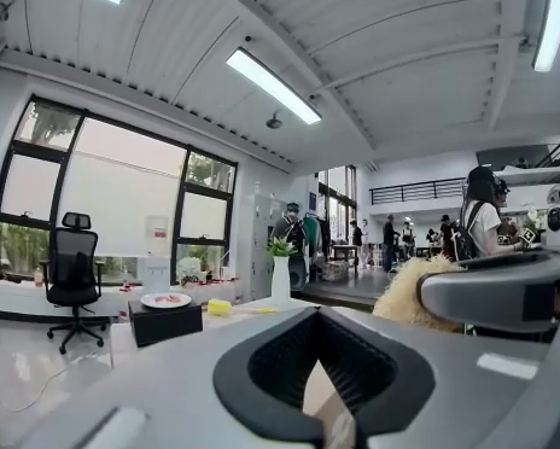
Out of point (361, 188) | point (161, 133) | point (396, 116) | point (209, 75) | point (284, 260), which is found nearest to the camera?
point (284, 260)

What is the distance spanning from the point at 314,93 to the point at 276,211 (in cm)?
195.3

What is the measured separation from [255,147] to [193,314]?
330.1 centimetres

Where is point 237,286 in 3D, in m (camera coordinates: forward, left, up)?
(2.817, 0.686, -0.967)

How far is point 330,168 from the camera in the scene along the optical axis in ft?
11.407

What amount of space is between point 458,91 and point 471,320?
288.7 cm

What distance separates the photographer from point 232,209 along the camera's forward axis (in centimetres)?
331.8

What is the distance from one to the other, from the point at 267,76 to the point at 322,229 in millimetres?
3543

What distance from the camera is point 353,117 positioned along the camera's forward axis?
2.106 meters

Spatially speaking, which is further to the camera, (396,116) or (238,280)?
(238,280)

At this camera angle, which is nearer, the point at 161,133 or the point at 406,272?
the point at 406,272

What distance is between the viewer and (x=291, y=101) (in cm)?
168.4

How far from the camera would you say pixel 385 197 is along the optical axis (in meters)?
4.788

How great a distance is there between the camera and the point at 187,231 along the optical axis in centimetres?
282.4

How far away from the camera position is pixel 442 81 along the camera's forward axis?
1211 millimetres

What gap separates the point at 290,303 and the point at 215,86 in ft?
8.204

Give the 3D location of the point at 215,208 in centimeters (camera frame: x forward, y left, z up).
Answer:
(318.2, 113.0, 27.8)

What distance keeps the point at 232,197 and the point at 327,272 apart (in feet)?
8.110

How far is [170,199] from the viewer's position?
2619 mm

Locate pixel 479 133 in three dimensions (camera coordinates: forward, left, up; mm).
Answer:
(1543, -2949, 1414)

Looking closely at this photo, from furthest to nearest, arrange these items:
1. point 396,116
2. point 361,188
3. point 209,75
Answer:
point 361,188 → point 396,116 → point 209,75

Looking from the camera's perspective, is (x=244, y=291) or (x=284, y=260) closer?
(x=284, y=260)

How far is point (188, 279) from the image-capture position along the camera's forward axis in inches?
100.87
